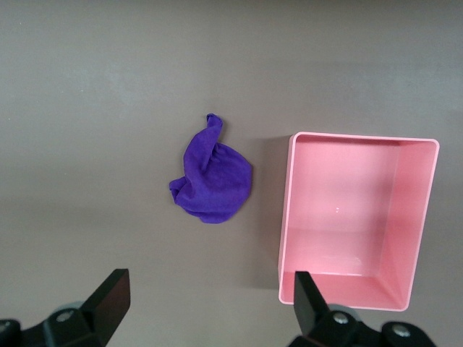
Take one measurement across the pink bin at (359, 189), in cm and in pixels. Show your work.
True size: about 33.1 cm
Opposite edges: (349, 305), (365, 135)
Size in the image = sqrt((365 - 349)^2 + (305 - 135)^2) = 171 px
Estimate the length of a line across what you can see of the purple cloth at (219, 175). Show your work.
True size: about 15.3 cm
Opposite edges: (185, 153), (249, 194)
Size in the image = sqrt((249 - 185)^2 + (194 - 153)^2) = 76 px
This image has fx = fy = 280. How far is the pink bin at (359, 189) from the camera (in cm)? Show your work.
Depth = focal length * true size / size in the image = 280 * 33.1 / 171 = 54.2 cm
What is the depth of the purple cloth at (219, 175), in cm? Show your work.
Depth = focal length * true size / size in the image = 280 * 15.3 / 76 = 56.4 cm
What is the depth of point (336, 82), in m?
0.540
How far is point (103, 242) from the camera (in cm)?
62.7
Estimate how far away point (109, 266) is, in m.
0.639
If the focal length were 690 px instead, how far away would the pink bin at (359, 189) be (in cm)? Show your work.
Depth = focal length * true size / size in the image = 690 * 33.1 / 171 = 133.6 cm
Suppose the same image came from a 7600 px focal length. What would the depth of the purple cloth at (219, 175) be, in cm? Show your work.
Depth = focal length * true size / size in the image = 7600 * 15.3 / 76 = 1530.0 cm
